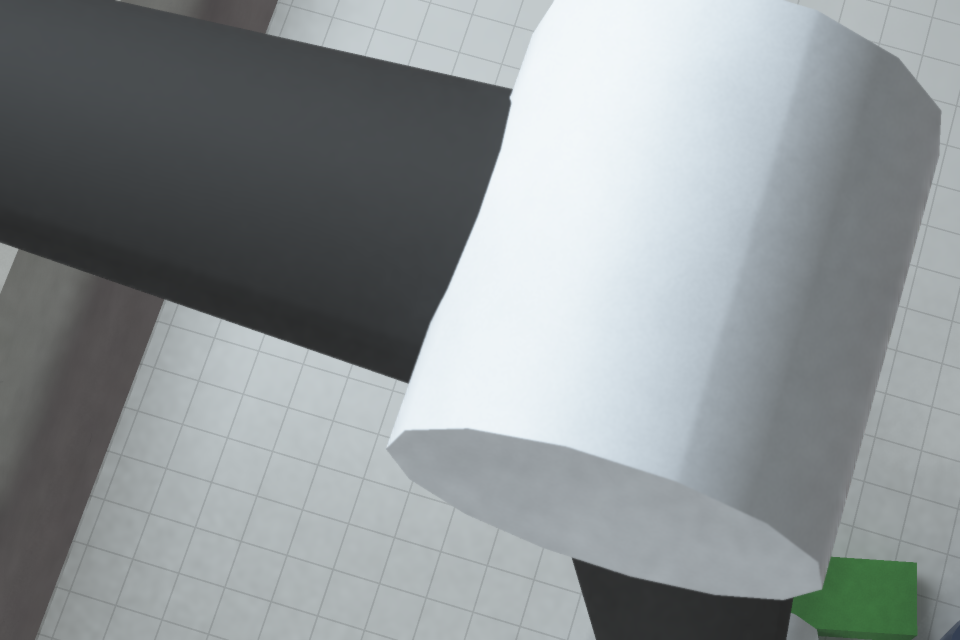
Q: What's the range from the camera to the spot at x=95, y=571? Use a full sentence.
A: The depth at the spot at x=95, y=571 is 105.5 cm.
Q: distance from camera to the spot at x=606, y=599? Use a full sentence.
A: The distance from the camera to the spot at x=606, y=599 is 55.9 cm.
Q: I want to know how far the spot at x=838, y=627 is from the camera. Use a full sentence.
A: The depth at the spot at x=838, y=627 is 102.5 cm.
